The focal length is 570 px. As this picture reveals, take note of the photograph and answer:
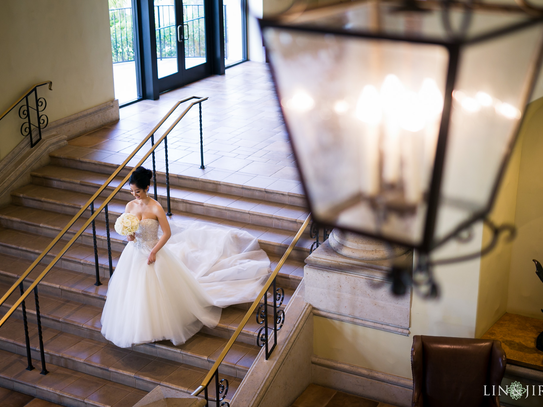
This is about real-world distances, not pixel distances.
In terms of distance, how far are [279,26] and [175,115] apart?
8628 mm

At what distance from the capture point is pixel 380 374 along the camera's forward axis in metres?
4.84

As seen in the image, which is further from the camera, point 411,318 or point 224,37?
point 224,37

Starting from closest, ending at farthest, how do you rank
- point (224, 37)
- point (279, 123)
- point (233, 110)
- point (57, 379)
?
1. point (279, 123)
2. point (57, 379)
3. point (233, 110)
4. point (224, 37)

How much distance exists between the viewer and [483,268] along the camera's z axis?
411 cm

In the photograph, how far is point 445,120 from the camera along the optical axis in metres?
0.59

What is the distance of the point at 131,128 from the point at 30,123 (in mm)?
1525

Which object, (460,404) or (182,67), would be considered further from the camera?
(182,67)

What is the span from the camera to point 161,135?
8183 mm

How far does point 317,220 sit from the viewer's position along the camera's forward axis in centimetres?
73

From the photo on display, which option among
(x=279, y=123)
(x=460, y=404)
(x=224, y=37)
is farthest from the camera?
(x=224, y=37)

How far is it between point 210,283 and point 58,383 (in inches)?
60.6

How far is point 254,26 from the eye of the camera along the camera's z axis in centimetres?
59

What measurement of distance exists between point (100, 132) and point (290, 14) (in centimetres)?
814

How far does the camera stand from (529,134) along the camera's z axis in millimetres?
4101

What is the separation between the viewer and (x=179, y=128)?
8551mm

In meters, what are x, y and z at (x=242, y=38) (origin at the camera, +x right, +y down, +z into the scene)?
(-0.61, -3.46, 12.03)

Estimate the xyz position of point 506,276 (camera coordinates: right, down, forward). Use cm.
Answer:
(194, 60, 475)

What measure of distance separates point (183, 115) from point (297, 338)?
277cm

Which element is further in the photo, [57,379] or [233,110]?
[233,110]

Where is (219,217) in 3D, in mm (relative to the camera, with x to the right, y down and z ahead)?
(-570, 154, 6328)

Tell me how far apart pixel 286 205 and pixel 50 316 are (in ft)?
8.60

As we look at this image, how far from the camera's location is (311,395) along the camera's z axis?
5.02 meters
